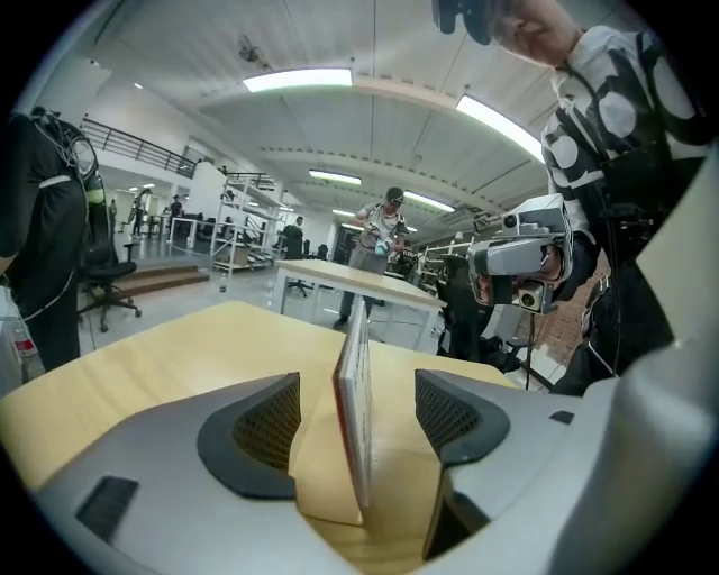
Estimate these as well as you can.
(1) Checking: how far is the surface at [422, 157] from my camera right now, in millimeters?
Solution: I'd estimate 2355 millimeters.
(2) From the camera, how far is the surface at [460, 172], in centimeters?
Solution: That's 238.6 centimeters.
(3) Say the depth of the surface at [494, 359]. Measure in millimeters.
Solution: About 831 millimeters.
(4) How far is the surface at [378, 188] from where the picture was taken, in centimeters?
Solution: 397.6 centimeters.
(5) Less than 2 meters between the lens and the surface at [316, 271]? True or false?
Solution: True.
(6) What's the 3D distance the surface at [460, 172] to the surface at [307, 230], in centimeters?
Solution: 430.7 centimeters or so.
